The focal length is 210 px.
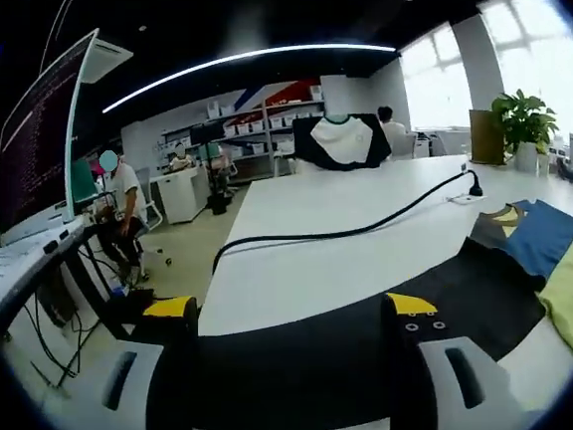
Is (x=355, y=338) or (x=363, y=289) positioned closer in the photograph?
(x=355, y=338)

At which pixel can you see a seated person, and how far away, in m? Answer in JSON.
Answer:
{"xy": [119, 196], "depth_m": 1.340}

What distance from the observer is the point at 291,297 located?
193 millimetres

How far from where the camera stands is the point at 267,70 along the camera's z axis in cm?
398.5

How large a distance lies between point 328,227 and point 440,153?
332.2cm

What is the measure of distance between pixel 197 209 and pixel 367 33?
4.298m

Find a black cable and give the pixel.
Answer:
(344,233)

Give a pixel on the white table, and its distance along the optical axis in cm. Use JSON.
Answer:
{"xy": [314, 258], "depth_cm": 25.5}

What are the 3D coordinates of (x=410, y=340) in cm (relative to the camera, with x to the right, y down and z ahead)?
(4.8, 5.0, 6.0)

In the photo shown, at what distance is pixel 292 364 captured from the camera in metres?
0.120

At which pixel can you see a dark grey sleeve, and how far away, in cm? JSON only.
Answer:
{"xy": [304, 362], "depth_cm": 12.0}

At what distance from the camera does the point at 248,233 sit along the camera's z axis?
35.7 centimetres

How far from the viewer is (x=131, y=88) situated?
2.722 m

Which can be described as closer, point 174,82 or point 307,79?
point 174,82

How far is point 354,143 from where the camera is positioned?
913 millimetres

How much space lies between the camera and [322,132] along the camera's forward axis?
92.3 centimetres

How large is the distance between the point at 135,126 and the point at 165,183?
379.4 cm

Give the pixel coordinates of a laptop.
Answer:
(36,148)

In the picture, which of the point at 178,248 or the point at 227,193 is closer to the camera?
the point at 178,248

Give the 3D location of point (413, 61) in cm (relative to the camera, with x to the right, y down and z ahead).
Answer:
(239.4, -288.2, 259.3)

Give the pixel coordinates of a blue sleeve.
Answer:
(541,238)

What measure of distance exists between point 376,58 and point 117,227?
5.462 meters

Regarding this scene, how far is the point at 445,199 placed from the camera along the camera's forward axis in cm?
34.8
